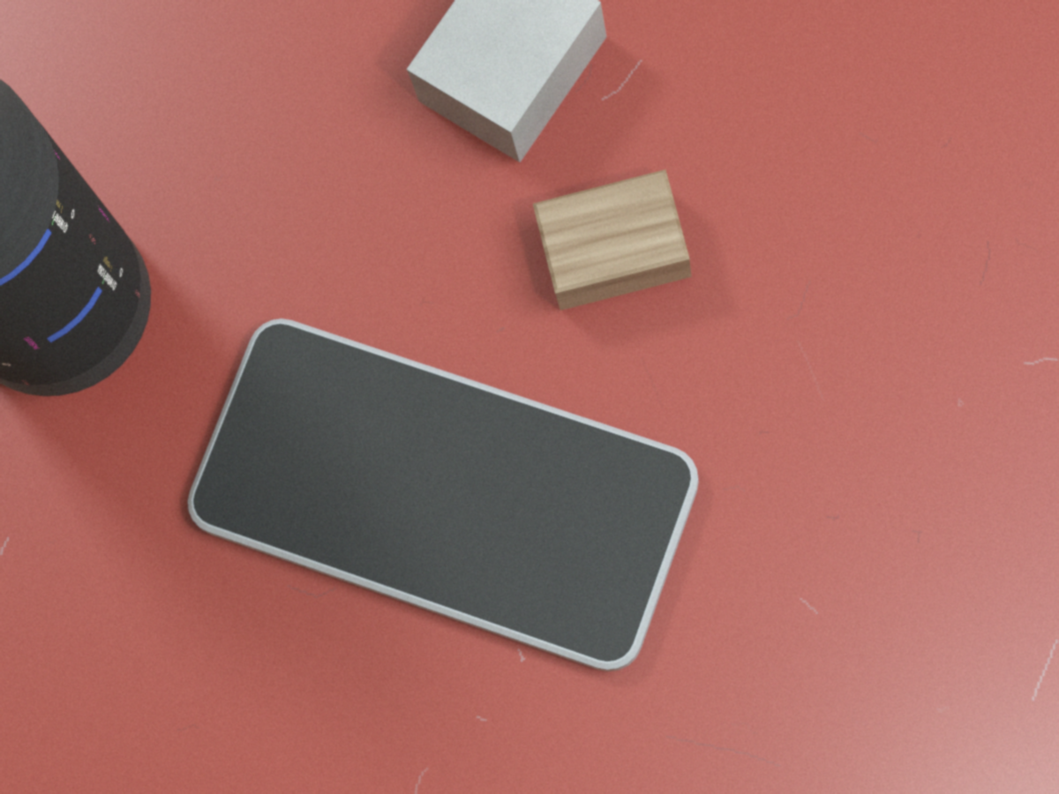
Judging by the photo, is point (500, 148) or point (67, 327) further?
point (500, 148)

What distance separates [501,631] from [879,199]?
0.603ft

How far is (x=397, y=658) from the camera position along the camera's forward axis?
0.827 meters

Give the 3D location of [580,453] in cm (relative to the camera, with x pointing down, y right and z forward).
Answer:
(1.8, 1.6, 82.9)

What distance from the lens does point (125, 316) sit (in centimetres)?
83.9

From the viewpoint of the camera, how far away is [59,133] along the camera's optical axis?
882 mm

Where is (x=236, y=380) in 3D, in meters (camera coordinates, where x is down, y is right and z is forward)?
(-0.005, -0.094, 0.847)

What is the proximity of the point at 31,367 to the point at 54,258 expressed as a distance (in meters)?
0.068

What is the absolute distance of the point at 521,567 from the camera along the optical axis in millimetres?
822

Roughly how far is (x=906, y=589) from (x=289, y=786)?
20.0 centimetres

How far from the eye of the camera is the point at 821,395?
83.5 cm

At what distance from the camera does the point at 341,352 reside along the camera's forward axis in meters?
0.845

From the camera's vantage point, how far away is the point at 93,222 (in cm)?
79.3

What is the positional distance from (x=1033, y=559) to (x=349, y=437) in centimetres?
21.6

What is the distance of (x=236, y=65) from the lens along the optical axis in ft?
2.892
